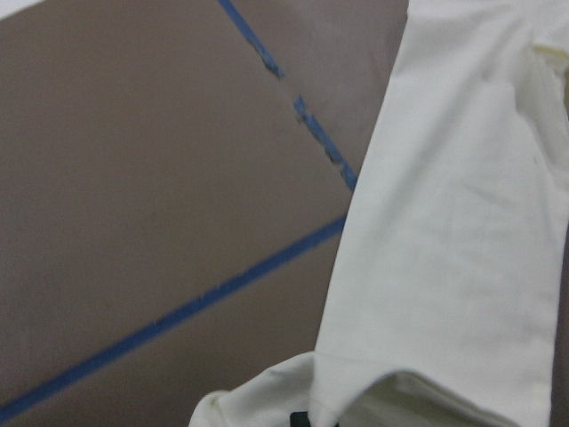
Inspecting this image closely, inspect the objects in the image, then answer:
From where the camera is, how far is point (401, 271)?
273 millimetres

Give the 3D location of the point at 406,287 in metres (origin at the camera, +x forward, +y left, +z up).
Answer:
(0.268, -0.079, -0.047)

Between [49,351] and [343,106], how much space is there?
0.287 metres

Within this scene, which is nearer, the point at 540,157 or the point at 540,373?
the point at 540,373

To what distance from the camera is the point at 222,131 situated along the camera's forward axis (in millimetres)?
350

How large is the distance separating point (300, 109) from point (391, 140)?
0.082 m

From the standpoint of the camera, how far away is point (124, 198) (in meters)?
0.332

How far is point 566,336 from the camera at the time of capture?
244mm

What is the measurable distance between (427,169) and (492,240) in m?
0.068

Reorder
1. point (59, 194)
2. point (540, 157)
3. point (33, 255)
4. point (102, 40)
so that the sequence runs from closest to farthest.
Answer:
point (540, 157)
point (33, 255)
point (59, 194)
point (102, 40)

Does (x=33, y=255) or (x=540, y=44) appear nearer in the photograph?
(x=33, y=255)

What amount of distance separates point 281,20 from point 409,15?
0.120 metres

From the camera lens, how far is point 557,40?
0.346 meters

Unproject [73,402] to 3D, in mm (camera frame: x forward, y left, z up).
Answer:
(266, 137, -121)

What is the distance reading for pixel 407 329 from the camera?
0.256 meters

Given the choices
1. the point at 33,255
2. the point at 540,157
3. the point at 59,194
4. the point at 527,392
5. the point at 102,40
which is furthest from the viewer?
the point at 102,40

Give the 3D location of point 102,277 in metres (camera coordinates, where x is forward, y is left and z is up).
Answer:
(0.303, 0.134, -0.045)

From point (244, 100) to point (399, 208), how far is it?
16.6 centimetres

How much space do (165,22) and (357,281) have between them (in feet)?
1.083

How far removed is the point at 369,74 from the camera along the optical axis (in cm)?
35.7

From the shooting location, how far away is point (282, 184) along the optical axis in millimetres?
318

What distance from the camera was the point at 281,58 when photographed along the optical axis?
379mm

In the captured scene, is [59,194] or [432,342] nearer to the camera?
[432,342]
